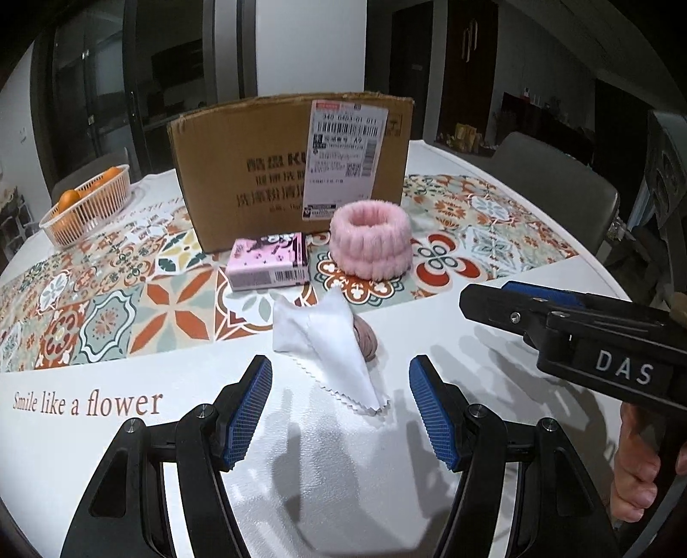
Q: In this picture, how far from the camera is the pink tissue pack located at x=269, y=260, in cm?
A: 21.6 cm
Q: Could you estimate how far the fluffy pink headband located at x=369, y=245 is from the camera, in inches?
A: 8.3 in
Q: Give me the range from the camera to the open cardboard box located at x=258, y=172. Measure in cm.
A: 21.9 cm
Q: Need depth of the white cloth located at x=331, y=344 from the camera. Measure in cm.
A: 15.2 cm
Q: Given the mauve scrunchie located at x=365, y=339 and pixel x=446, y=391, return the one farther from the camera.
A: The mauve scrunchie located at x=365, y=339
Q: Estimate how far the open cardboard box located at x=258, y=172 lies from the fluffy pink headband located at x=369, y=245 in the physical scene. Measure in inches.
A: 4.9 in
